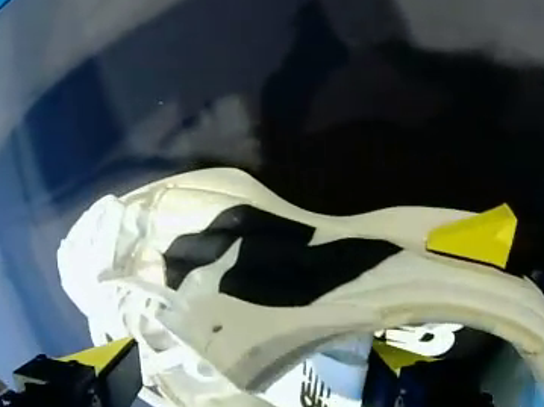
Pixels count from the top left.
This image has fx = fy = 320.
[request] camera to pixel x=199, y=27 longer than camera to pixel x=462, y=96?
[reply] yes
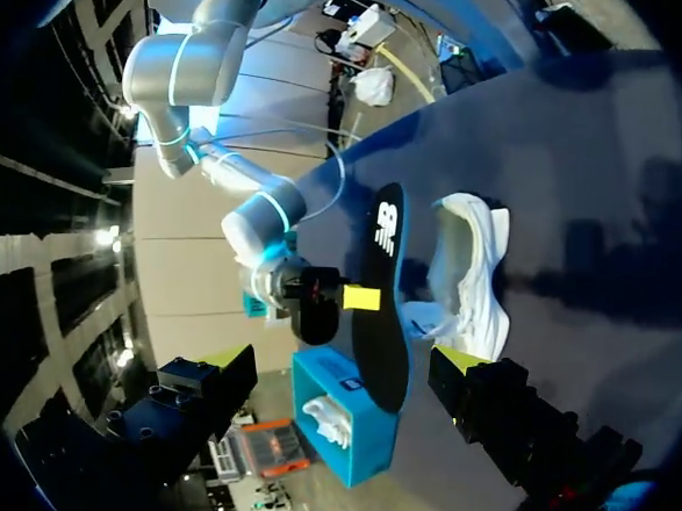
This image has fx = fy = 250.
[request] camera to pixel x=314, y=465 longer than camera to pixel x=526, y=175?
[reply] yes
